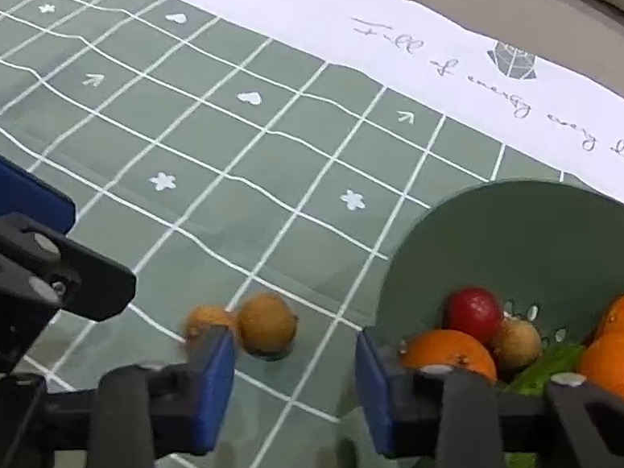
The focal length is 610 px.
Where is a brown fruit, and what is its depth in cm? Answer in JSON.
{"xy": [267, 324], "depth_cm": 25.8}
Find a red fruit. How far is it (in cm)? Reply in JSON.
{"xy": [473, 309], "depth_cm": 27.0}
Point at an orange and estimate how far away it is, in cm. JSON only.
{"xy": [437, 345], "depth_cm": 24.9}
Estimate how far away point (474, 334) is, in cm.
26.7
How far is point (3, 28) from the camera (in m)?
0.403
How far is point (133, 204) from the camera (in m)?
0.314
